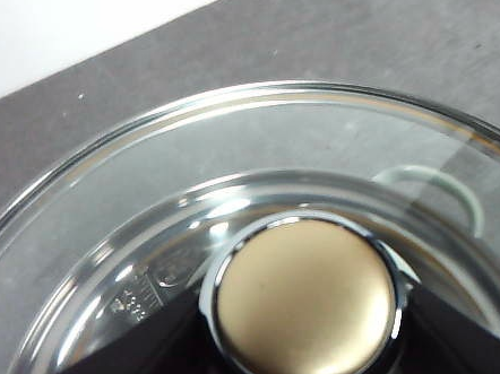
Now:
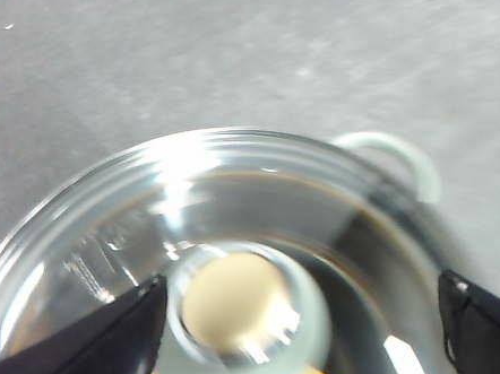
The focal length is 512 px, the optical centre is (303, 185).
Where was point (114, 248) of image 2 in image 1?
[165, 285]
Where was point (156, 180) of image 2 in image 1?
[205, 216]
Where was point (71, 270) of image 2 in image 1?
[124, 306]
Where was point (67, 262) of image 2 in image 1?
[119, 298]
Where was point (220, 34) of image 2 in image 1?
hidden
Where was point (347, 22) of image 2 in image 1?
[393, 72]
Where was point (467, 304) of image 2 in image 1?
on the gripper
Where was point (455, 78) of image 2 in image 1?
out of view
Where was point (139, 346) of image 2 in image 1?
on the gripper
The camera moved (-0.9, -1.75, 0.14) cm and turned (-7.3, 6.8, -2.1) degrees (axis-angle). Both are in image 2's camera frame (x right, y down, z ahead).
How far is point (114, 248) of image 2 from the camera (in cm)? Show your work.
Same point in image 1: (165, 285)
Lens distortion: small
Corrected for the turn = (165, 285) rotated by (7.3, -6.8, 2.1) degrees = (98, 215)
Disparity in y = 215 − 248 = -33 px
Pixels from centre = 215 − 185 = 30 px
Depth = (focal length × move down − pixels from centre × move ahead) ÷ disparity = (512 × (-1.75) − 30 × 0.14) ÷ (-33) = (-896 − 4.2) ÷ (-33) = -900.2 ÷ (-33) = 27.3 cm
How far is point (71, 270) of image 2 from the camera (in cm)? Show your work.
Same point in image 1: (124, 306)
Lens distortion: small
Corrected for the turn = (124, 306) rotated by (7.3, -6.8, 2.1) degrees = (54, 235)
Disparity in y = 235 − 270 = -35 px
Pixels from centre = 235 − 185 = 50 px
Depth = (focal length × move down − pixels from centre × move ahead) ÷ disparity = (512 × (-1.75) − 50 × 0.14) ÷ (-35) = (-896 − 7) ÷ (-35) = -903 ÷ (-35) = 25.8 cm
